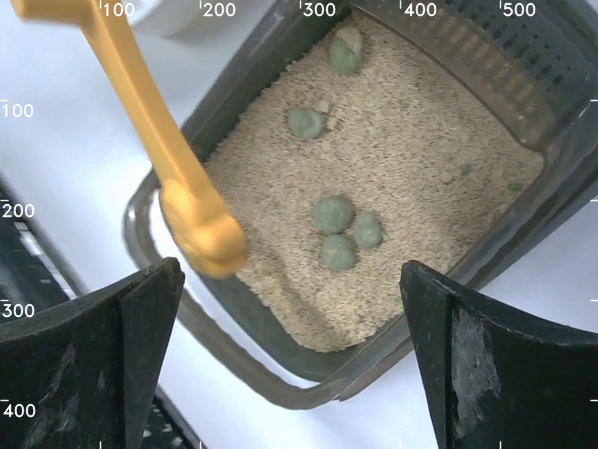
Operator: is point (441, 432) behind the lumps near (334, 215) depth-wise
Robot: Nope.
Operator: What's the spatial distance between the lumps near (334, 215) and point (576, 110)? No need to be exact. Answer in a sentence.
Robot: My estimate is 19 centimetres.
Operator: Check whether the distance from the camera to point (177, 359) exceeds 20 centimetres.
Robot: Yep.
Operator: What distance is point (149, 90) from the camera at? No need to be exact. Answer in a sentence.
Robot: I'd estimate 13 centimetres.
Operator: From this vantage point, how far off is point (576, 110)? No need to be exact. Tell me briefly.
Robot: About 24 centimetres.
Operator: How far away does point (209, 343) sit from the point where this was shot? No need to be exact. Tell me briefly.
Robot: Depth: 28 centimetres.
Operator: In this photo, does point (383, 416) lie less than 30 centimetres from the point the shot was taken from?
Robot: Nope.
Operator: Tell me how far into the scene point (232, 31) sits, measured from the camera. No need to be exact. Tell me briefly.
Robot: About 37 centimetres from the camera.
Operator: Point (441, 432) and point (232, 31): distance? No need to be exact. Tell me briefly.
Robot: Around 38 centimetres, point to point.
